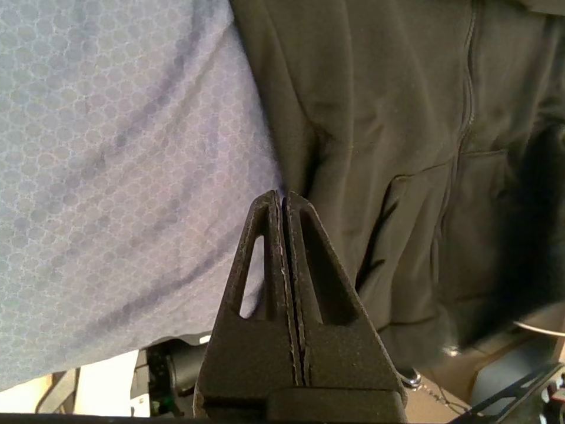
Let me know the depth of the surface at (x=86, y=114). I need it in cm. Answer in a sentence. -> From where the picture was taken, the surface at (x=86, y=114) is about 17.4 cm away.
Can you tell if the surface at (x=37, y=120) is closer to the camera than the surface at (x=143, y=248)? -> yep
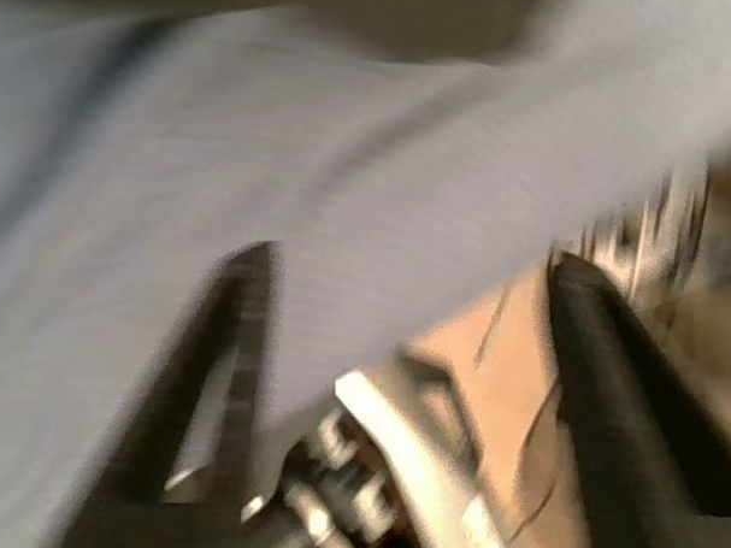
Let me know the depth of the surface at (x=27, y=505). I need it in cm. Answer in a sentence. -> From where the picture was taken, the surface at (x=27, y=505) is about 27.3 cm away.
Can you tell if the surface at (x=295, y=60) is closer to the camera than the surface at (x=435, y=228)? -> yep
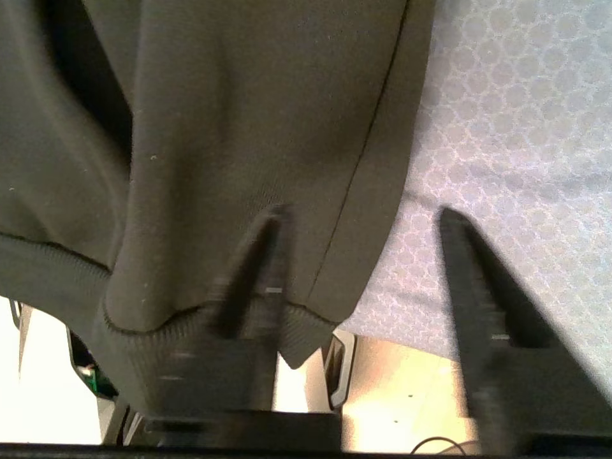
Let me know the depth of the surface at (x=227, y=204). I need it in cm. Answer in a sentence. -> From where the picture was taken, the surface at (x=227, y=204) is about 20.8 cm away.
